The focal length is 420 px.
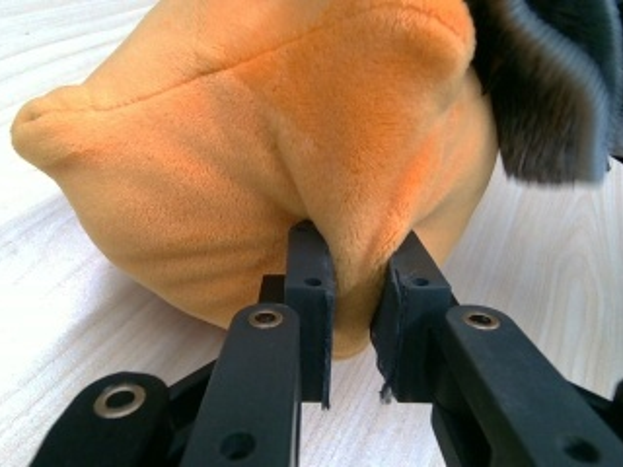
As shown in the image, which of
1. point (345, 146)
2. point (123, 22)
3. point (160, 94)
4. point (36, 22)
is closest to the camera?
point (345, 146)

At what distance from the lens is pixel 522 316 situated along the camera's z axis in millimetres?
215

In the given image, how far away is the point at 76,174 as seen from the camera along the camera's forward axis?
0.090 m

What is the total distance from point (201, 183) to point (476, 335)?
6.2 centimetres

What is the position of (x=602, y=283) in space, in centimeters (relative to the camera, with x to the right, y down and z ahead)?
(17.7, 3.0, 25.4)

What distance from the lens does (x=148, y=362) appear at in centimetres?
14.2

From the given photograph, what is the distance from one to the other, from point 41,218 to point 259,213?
0.371ft

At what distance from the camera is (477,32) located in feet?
0.327

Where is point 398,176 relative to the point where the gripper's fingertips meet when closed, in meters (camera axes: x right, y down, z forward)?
(0.008, -0.019, -0.028)

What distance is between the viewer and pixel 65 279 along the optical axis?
15.0cm

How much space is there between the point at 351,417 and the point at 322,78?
11.8 cm

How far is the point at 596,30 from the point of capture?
0.107 metres

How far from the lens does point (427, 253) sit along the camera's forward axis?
0.089m

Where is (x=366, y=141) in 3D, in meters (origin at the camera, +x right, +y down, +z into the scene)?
(0.010, -0.017, 0.080)

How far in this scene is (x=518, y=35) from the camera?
0.095 meters

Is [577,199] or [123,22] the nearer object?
[123,22]

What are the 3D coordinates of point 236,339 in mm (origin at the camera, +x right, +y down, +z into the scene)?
(-12, 16, 66)

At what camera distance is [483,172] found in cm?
11.8

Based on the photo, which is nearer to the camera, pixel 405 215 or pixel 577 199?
pixel 405 215

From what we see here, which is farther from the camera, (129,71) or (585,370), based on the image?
(585,370)

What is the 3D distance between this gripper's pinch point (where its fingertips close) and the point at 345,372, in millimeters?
69

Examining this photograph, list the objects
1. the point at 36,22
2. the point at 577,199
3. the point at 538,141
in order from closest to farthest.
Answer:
the point at 538,141 < the point at 36,22 < the point at 577,199

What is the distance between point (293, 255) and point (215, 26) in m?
0.058

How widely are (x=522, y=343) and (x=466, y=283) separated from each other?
0.159 meters

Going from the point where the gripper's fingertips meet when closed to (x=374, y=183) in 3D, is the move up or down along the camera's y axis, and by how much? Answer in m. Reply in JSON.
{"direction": "up", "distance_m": 0.017}

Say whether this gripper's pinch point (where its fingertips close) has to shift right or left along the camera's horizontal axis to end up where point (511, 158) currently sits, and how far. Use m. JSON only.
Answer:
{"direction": "right", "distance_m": 0.049}
